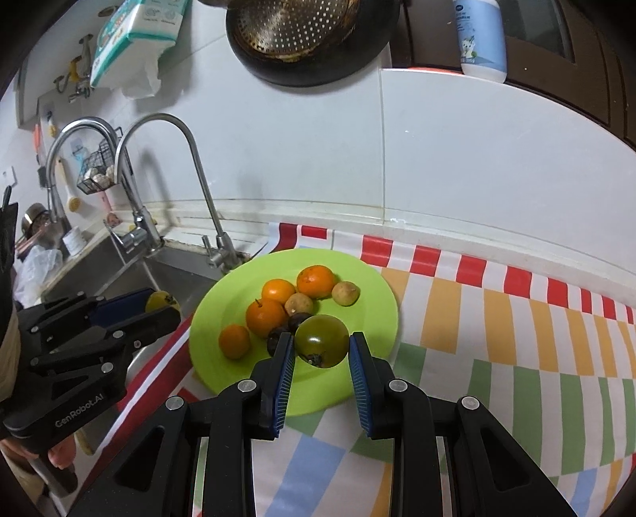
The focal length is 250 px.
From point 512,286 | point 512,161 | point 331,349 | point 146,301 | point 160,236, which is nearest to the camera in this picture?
point 331,349

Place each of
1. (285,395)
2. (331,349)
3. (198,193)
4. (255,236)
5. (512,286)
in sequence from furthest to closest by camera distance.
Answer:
(198,193), (255,236), (512,286), (331,349), (285,395)

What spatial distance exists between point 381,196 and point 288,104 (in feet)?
0.588

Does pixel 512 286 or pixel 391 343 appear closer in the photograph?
pixel 391 343

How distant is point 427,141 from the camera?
23.7 centimetres

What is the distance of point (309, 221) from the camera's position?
36.2 cm

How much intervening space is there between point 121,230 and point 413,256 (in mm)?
883

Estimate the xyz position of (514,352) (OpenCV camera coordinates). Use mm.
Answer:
(202, 83, 187)

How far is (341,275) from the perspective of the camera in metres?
0.290

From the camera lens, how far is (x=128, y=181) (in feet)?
1.218

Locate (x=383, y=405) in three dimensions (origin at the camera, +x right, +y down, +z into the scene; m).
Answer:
(0.021, 0.044, 0.072)

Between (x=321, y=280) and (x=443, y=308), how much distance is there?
0.462 ft

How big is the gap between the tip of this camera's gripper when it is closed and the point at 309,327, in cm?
1.5

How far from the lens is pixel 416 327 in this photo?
0.237 m

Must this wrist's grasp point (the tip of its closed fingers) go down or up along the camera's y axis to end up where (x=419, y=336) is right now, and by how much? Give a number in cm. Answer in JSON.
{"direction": "down", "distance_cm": 2.7}

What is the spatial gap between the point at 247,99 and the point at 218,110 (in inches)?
2.54

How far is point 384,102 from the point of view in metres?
0.227

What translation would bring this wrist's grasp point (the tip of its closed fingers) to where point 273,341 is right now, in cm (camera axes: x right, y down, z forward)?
(-4.4, 2.3, 8.0)

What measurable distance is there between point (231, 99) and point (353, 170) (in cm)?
22.3

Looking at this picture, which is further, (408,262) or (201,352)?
(408,262)

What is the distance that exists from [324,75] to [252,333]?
0.991 feet

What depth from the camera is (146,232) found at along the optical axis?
443 mm

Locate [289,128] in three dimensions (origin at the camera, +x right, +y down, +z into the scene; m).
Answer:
(-0.045, -0.200, 0.293)

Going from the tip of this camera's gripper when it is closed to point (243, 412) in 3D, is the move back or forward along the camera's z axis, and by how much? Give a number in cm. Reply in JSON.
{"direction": "back", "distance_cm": 6.2}

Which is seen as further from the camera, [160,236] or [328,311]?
[160,236]

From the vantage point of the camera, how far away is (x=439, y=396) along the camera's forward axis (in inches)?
6.89

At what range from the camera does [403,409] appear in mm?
65
